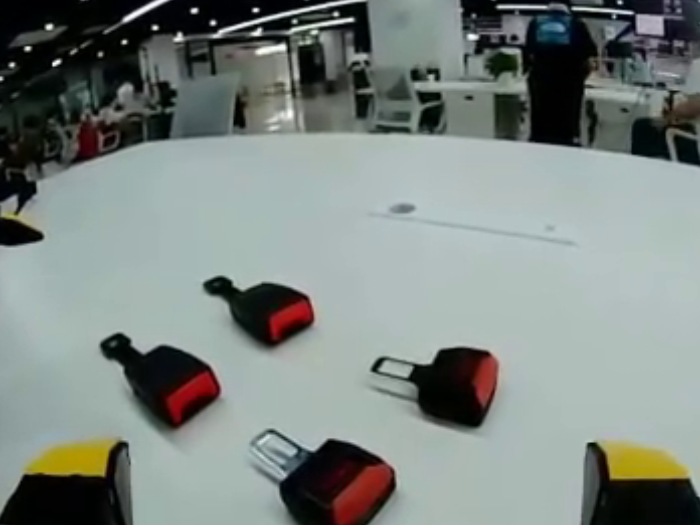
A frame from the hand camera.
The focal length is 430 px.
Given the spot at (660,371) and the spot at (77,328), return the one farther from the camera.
the spot at (77,328)

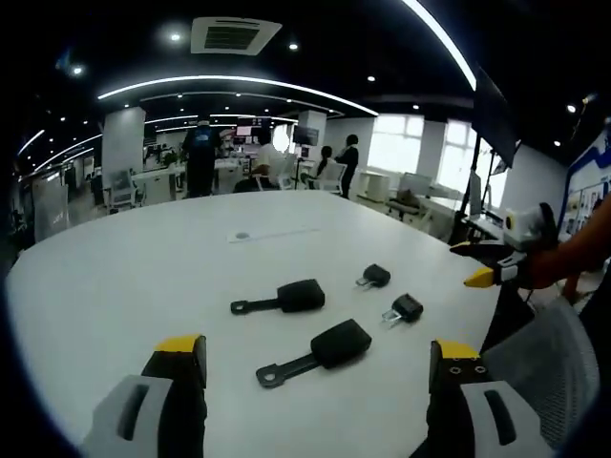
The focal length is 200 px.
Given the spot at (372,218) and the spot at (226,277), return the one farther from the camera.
the spot at (372,218)

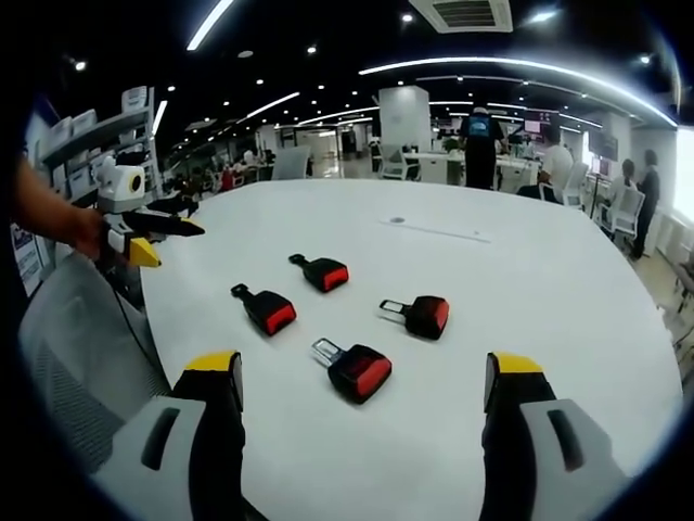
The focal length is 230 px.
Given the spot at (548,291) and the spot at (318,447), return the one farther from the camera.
the spot at (548,291)

